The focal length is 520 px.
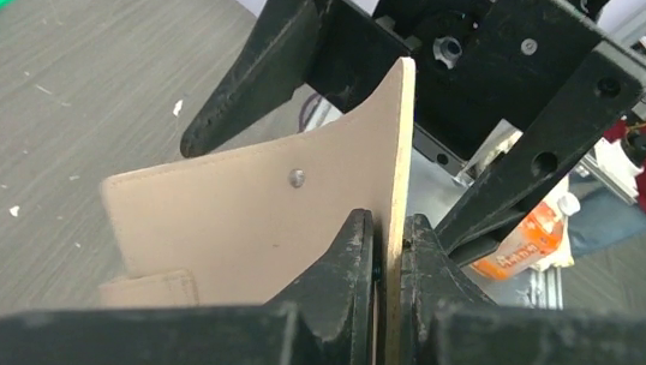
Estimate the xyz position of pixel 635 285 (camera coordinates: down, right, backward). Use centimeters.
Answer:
(64.9, 196.0, -304.8)

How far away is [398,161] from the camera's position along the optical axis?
12.3cm

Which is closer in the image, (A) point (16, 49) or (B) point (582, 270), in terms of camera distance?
(A) point (16, 49)

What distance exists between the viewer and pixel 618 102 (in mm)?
155

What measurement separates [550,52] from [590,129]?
3.3 cm

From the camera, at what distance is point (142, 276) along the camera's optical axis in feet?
0.73

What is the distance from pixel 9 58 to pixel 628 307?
10.516 feet

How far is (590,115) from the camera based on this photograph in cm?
16.0

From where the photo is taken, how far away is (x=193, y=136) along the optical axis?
0.19m

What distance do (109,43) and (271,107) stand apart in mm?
553

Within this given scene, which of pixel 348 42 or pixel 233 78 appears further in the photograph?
pixel 348 42

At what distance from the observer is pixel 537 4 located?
0.553ft

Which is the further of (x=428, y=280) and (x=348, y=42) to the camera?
(x=348, y=42)

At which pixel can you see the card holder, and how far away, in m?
(245, 204), 0.199 m

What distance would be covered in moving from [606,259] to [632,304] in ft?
0.94

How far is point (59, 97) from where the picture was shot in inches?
24.18

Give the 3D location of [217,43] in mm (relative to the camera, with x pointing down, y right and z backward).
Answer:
(-212, -156, -805)

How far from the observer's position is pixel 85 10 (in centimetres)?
69.9
